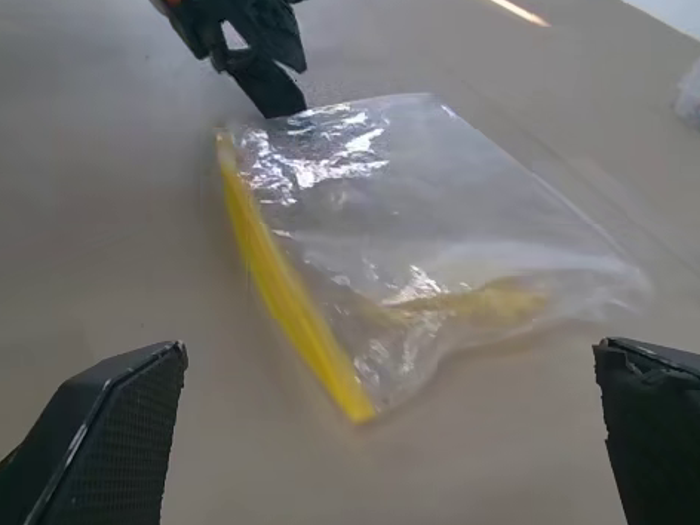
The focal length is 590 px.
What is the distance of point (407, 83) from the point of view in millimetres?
452

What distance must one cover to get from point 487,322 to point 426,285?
32mm

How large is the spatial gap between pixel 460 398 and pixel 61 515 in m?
0.18

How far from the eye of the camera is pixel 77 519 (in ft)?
0.20

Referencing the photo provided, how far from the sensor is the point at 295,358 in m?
0.23

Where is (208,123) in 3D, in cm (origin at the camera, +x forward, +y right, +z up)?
(35.4, -8.5, 8.3)

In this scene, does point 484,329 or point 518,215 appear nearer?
point 484,329

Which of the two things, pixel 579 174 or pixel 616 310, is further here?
pixel 579 174

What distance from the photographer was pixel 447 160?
36.8 centimetres

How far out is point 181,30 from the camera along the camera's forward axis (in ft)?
1.09

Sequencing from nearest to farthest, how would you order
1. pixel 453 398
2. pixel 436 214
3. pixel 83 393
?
pixel 83 393 < pixel 453 398 < pixel 436 214

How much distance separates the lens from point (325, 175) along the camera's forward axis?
32.3cm

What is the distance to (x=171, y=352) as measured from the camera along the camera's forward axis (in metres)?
0.09

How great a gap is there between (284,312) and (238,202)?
2.80 inches

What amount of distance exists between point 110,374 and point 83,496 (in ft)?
0.06

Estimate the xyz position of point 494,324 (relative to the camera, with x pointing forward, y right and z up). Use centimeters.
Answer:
(25.8, 6.4, -2.7)

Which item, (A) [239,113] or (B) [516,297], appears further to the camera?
(A) [239,113]

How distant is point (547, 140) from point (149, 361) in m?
0.40

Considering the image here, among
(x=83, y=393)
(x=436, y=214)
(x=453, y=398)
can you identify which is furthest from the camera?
(x=436, y=214)

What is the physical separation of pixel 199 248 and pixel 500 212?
168 millimetres

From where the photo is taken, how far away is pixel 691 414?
72 millimetres

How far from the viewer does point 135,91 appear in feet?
1.22

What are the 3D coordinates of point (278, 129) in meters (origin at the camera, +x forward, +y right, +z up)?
(0.357, -0.043, 0.080)
